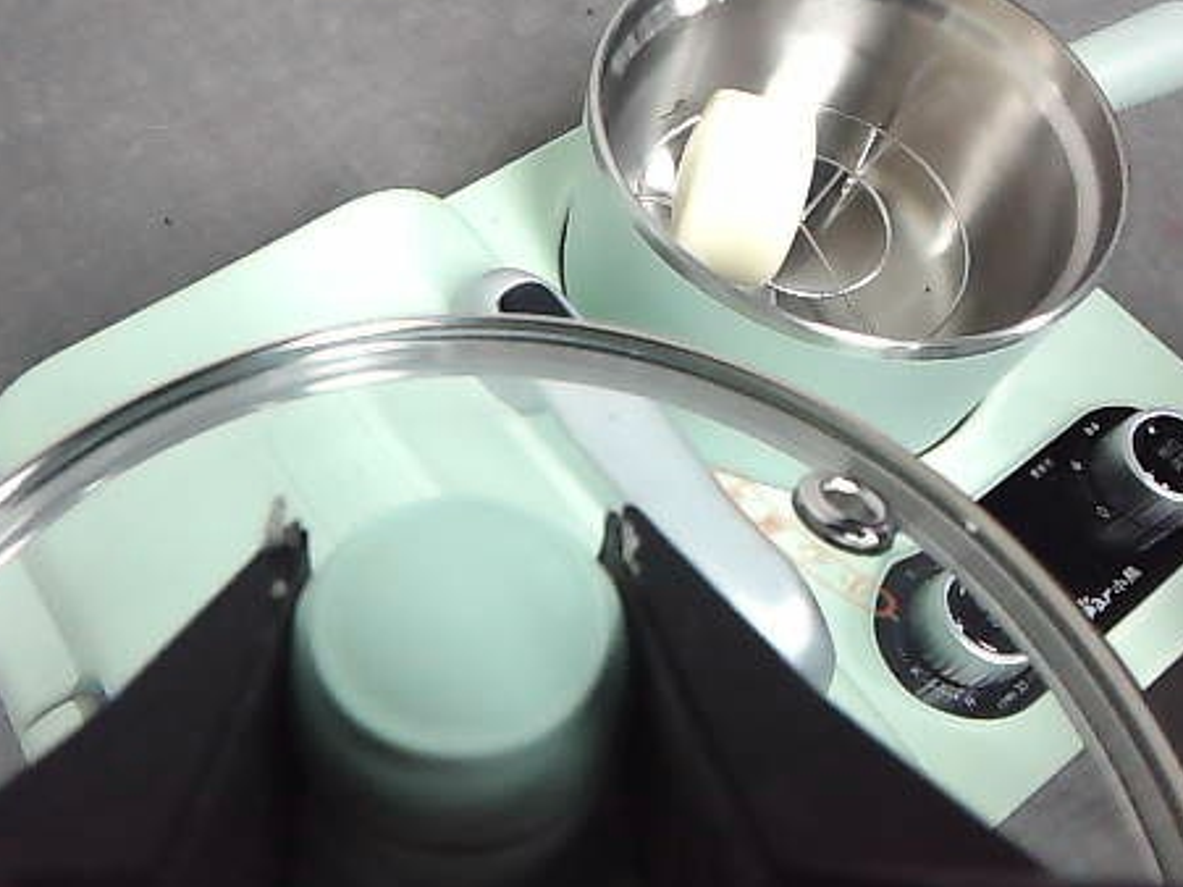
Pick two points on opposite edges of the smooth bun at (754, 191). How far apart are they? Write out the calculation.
Physical size: about 4.0 cm
Endpoints: (674, 177), (806, 200)
Apparent size = sqrt((806 - 674)^2 + (200 - 177)^2) = 134 px
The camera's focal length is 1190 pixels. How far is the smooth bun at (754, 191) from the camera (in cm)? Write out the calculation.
Distance from the camera = focal length * physical size / apparent size = 1190 * 4.0 / 134 = 35.5 cm
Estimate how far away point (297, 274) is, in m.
0.38
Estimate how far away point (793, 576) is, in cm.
29.0
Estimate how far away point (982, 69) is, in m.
0.38
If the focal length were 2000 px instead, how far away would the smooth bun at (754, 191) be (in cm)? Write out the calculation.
Distance from the camera = focal length * physical size / apparent size = 2000 * 4.0 / 134 = 59.7 cm
